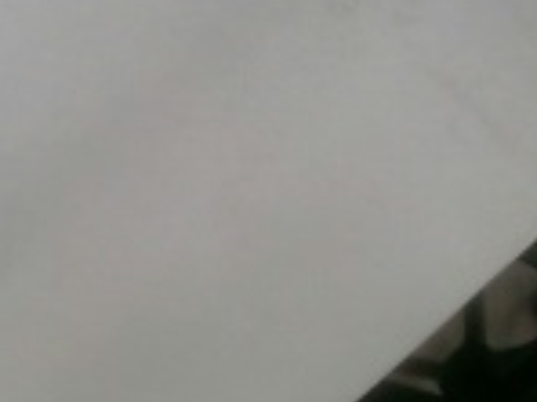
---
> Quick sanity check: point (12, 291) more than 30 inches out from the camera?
no
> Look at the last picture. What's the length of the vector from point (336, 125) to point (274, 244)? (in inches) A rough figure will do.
The distance separating point (336, 125) and point (274, 244) is roughly 2 inches.
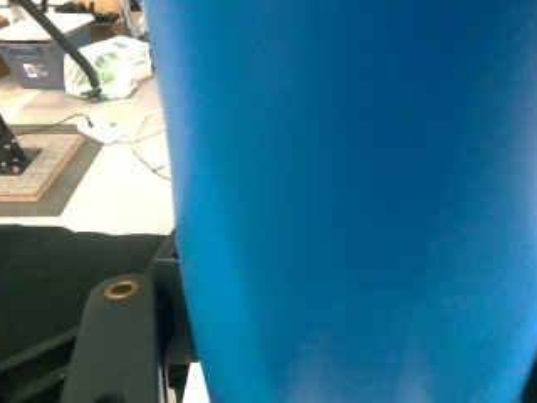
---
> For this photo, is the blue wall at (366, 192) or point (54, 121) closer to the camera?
In the depth comparison of the blue wall at (366, 192) and point (54, 121), the closer one is the blue wall at (366, 192).
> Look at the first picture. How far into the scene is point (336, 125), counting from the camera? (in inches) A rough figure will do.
In camera coordinates, point (336, 125) has a depth of 13 inches.
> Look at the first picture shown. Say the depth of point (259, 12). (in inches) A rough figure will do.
The camera depth at point (259, 12) is 13 inches.
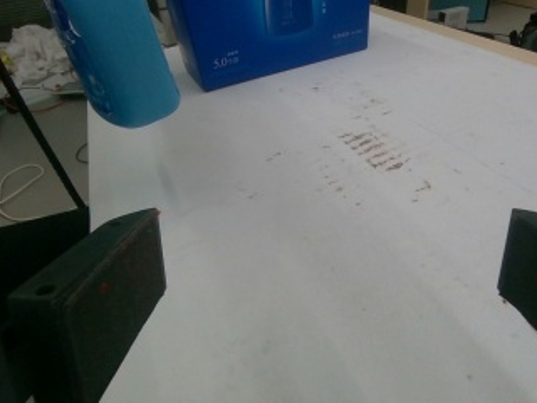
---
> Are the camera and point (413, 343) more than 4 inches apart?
yes
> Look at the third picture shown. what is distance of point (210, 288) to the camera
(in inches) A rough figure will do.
Point (210, 288) appears at a camera distance of 8 inches.
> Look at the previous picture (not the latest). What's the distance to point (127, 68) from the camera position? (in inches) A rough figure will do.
From the lens, point (127, 68) is about 95 inches away.
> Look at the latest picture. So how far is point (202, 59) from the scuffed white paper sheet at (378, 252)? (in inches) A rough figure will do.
The distance from point (202, 59) to the scuffed white paper sheet at (378, 252) is 12 inches.
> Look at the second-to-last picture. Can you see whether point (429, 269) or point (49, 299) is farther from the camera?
Comparing how far point (429, 269) and point (49, 299) are from the camera, the farther is point (49, 299).
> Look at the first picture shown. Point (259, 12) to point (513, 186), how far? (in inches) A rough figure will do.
As the crow flies, point (259, 12) to point (513, 186) is 5 inches.
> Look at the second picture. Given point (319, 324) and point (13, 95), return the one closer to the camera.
For point (319, 324) versus point (13, 95), closer to the camera is point (319, 324).
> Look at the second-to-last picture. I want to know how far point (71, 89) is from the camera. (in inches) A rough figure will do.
From the lens, point (71, 89) is about 91 inches away.
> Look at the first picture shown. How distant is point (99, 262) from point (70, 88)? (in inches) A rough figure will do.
The vector from point (70, 88) to point (99, 262) has a length of 3 inches.
